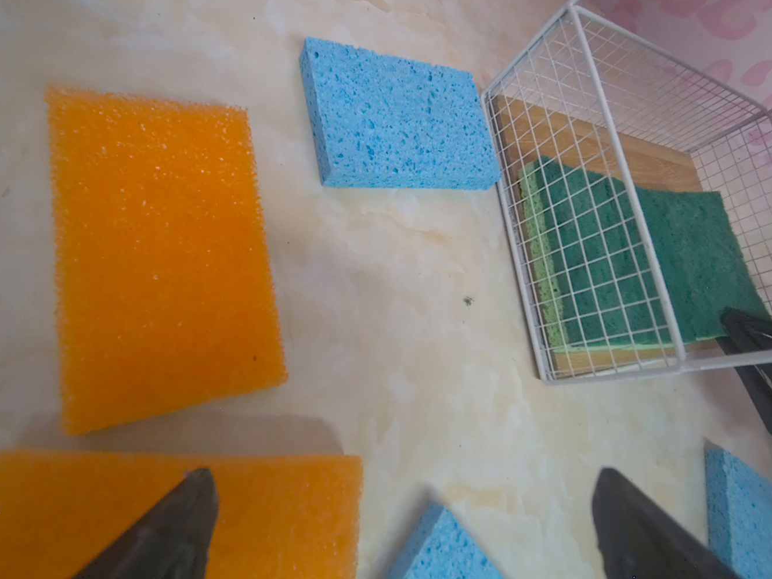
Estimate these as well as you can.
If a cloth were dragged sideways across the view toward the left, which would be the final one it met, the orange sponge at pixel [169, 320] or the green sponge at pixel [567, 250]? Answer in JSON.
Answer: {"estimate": "the orange sponge"}
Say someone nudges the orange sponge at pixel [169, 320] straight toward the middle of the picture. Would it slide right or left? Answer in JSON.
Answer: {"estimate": "right"}
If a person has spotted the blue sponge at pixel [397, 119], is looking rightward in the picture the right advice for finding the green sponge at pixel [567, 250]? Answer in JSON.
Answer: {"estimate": "yes"}
